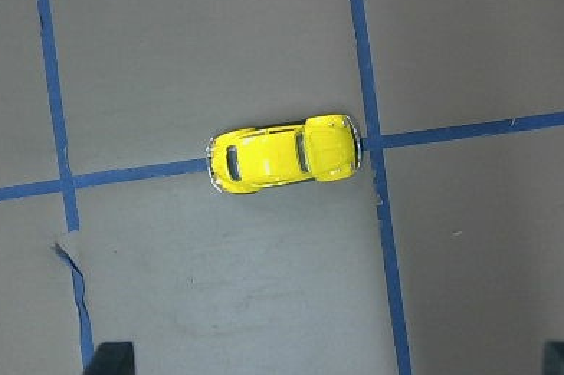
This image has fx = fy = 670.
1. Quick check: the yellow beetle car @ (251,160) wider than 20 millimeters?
yes
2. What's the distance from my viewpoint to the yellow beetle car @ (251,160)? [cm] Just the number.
47.1
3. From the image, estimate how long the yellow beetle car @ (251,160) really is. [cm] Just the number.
11.2
